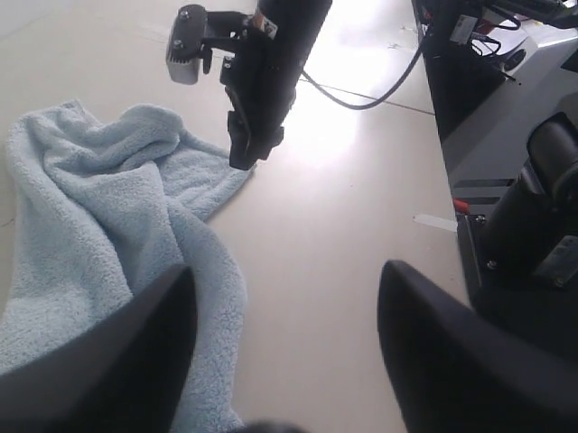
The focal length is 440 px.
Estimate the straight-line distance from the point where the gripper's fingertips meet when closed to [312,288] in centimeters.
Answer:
31.7

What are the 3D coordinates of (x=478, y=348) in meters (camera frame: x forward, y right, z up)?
(0.074, 0.032, -0.025)

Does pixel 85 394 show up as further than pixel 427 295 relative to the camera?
No

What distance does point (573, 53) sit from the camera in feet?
3.595

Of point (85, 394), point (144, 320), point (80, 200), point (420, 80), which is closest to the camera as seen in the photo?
point (85, 394)

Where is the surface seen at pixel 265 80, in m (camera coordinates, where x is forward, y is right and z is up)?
(0.334, -0.017, 0.087)

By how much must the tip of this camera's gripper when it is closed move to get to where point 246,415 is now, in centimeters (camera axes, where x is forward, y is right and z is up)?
(20.9, -3.2, -12.9)

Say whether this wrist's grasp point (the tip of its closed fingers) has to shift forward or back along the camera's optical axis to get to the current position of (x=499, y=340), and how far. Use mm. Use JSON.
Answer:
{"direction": "back", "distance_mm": 42}

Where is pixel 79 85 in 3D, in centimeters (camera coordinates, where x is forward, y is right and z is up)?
(63.3, -29.3, 15.7)

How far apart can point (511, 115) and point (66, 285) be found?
46.74 inches

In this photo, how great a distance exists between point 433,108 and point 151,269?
0.594 metres

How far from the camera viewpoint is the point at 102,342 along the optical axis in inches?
3.01

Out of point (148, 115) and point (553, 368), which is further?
point (148, 115)

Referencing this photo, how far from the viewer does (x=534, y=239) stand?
1.398 ft

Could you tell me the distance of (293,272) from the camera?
0.441m

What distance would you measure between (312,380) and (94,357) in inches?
12.51

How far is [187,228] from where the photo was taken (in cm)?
41.3

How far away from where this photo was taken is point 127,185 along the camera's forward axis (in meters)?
0.444

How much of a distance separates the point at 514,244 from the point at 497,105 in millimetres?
882

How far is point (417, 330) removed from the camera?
0.094 metres

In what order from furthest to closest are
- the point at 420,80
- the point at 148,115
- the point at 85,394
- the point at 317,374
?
the point at 420,80 > the point at 148,115 > the point at 317,374 > the point at 85,394

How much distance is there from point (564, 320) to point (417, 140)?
342 mm

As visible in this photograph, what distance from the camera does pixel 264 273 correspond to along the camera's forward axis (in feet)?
1.420

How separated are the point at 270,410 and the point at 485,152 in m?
1.167

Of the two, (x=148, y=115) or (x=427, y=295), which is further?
(x=148, y=115)

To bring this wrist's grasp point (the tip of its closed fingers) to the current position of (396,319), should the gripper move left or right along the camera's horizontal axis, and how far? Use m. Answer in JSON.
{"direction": "right", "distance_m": 0.024}

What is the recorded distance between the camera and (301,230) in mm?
489
